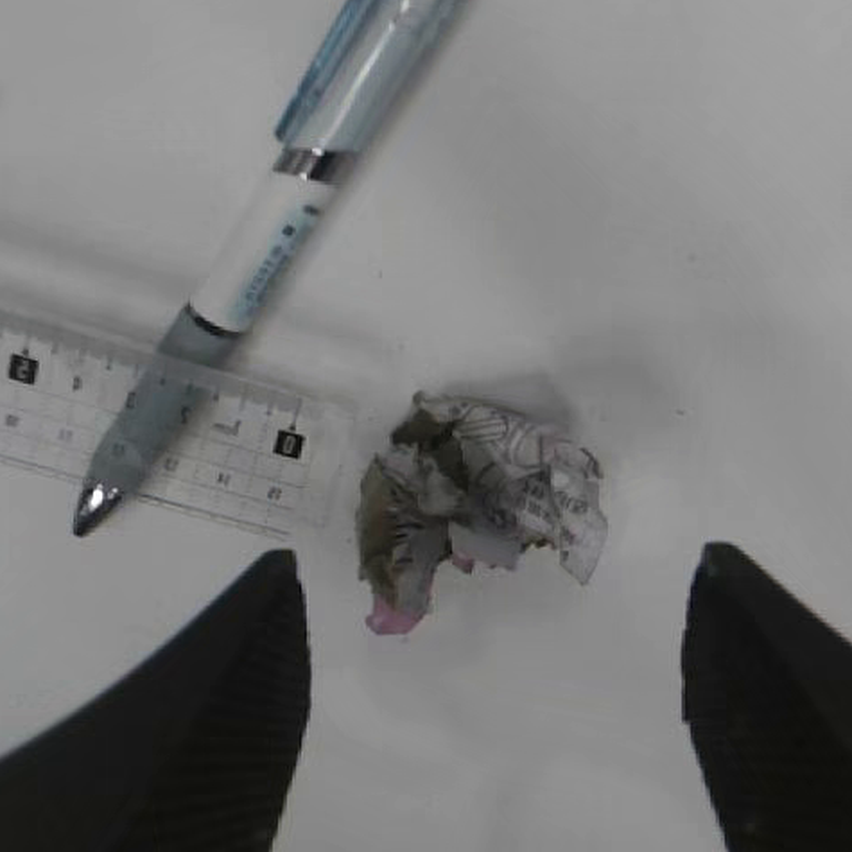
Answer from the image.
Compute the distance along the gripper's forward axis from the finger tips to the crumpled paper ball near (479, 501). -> Around 46 mm
